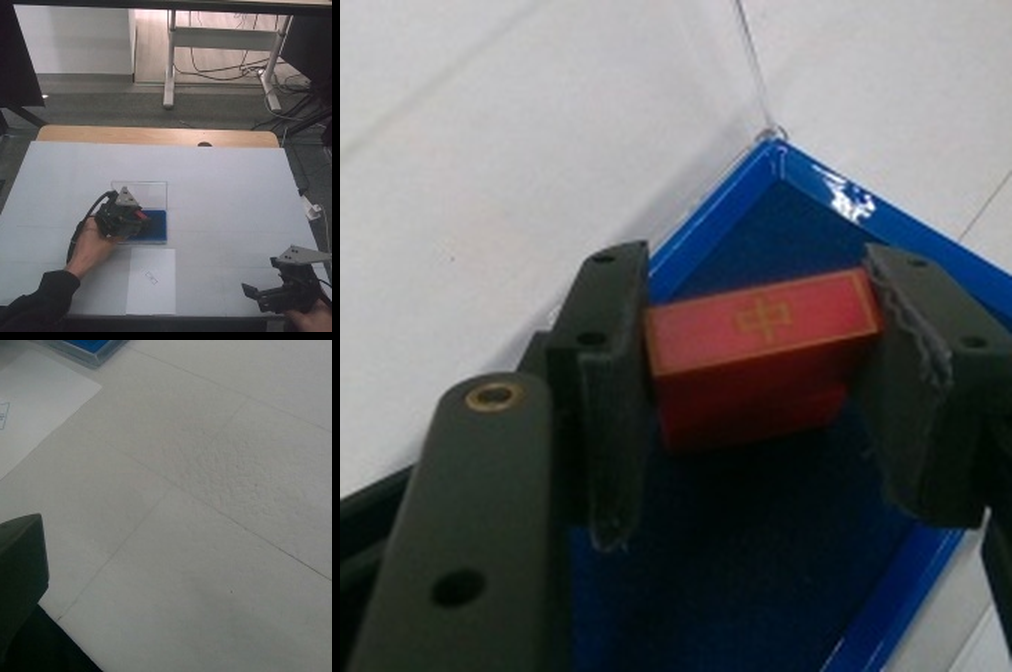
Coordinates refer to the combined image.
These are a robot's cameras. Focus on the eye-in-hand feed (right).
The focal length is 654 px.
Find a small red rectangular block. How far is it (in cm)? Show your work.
Location: (755, 343)
Endpoints: (653, 383), (877, 339)
Size in the image = sqrt((877 - 653)**2 + (383 - 339)**2) = 228 px
Physical size ~ 3.5 cm
Distance = focal length * physical size / size in the image = 654 * 3.5 / 228 = 10.0 cm
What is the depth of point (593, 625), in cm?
11.3
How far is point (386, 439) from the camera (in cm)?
14.2
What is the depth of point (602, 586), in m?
0.116
